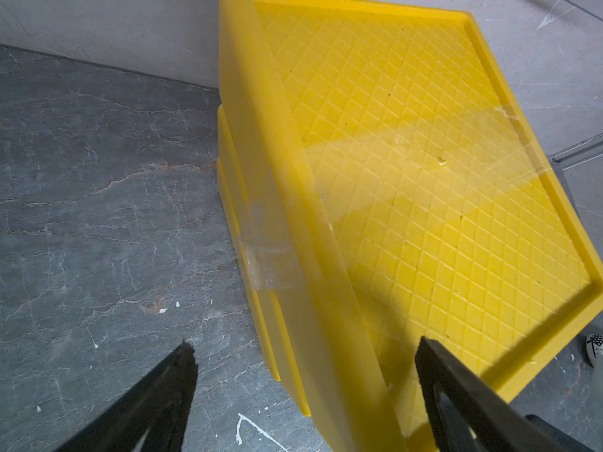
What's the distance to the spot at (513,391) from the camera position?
approximately 0.11 m
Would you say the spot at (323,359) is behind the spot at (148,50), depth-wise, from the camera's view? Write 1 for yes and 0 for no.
0
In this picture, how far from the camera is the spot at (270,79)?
approximately 0.11 m
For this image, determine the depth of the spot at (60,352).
approximately 0.24 m
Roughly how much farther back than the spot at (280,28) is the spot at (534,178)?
approximately 0.03 m
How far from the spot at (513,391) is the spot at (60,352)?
approximately 0.33 m
